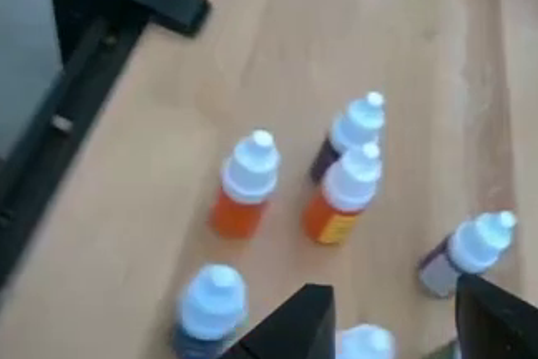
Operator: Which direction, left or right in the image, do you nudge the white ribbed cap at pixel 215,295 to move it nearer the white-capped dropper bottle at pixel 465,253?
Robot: right
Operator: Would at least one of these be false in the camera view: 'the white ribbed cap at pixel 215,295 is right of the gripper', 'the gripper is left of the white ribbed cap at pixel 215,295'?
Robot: yes
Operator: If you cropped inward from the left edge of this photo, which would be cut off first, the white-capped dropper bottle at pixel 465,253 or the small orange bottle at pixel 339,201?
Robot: the small orange bottle
